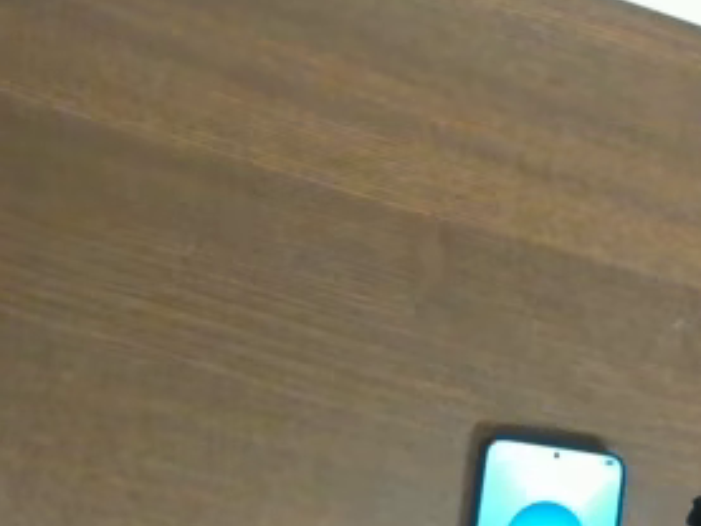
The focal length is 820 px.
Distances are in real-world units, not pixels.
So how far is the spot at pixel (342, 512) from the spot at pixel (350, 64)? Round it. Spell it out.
Twenty-three centimetres.
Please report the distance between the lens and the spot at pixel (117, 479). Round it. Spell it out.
Thirty-eight centimetres.
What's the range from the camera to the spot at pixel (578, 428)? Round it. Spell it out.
Forty-three centimetres.
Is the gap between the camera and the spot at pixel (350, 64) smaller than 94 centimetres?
Yes.
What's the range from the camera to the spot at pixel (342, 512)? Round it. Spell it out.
Forty centimetres.
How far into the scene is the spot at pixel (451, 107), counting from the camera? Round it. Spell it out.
Forty-four centimetres.
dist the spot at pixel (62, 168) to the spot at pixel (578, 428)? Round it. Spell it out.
Twenty-nine centimetres.
